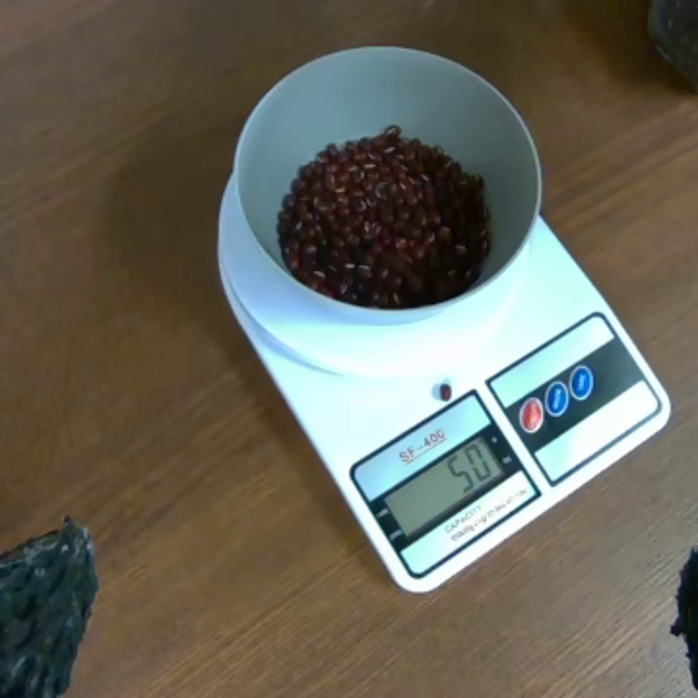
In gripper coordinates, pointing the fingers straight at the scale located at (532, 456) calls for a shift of 6 cm right and 10 cm down.
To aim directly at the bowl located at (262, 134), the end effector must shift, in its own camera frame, up.
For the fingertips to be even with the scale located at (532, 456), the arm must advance 16 cm.
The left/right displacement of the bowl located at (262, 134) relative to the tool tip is 5 cm left.
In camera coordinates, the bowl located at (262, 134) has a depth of 25 cm.
